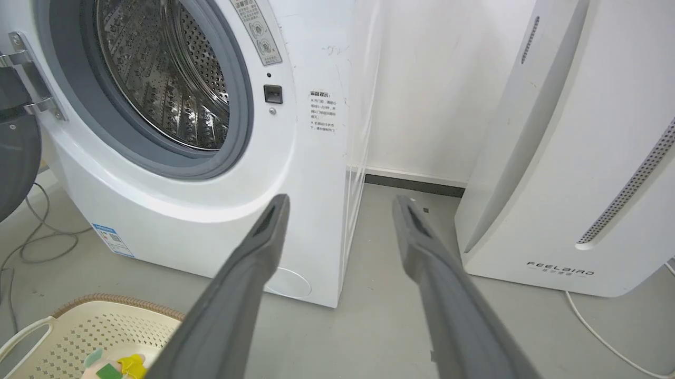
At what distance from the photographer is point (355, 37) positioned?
0.250m

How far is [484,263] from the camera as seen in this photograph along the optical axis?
623mm

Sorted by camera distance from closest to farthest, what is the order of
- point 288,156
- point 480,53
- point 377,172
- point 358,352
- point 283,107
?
point 283,107
point 288,156
point 358,352
point 480,53
point 377,172

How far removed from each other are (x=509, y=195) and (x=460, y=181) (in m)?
0.348

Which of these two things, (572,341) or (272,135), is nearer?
(272,135)

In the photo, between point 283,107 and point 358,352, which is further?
point 358,352

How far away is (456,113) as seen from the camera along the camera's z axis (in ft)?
2.467

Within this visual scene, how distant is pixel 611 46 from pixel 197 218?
2.273ft

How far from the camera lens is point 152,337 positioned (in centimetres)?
48.9

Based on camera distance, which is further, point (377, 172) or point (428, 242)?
point (377, 172)

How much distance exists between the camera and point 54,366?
16.08 inches

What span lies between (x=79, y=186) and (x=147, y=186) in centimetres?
16.4

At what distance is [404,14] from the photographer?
25.37 inches

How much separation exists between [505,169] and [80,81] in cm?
77.0

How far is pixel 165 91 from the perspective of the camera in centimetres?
57.1

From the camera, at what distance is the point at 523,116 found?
18.00 inches

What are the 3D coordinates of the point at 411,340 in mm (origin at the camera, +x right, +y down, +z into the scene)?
(162, 328, 550)

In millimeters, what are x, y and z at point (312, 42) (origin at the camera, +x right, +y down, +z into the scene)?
(-23, -146, 257)

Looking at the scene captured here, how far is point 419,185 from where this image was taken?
92.7 centimetres

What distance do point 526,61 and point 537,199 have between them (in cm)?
25.6

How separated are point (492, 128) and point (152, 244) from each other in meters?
0.821

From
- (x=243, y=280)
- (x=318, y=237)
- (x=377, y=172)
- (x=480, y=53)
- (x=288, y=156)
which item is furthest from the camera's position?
(x=377, y=172)

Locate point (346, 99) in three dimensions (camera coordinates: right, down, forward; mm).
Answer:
(11, -97, 284)
